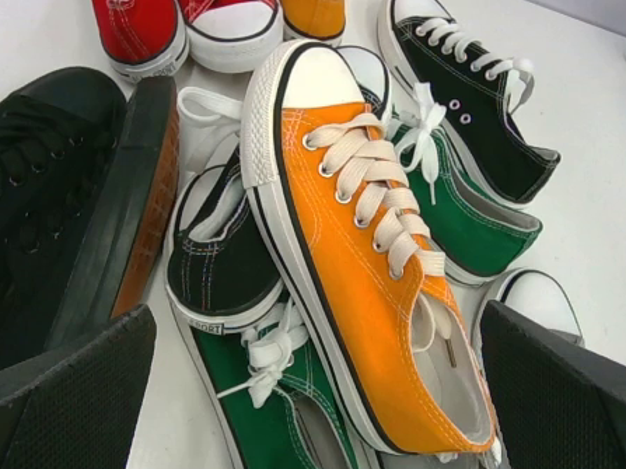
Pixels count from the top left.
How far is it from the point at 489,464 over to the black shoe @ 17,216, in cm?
roughly 30.6 centimetres

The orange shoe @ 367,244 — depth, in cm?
That's 29.2 centimetres.

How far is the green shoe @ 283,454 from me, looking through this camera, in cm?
I'd say 30.3 centimetres.

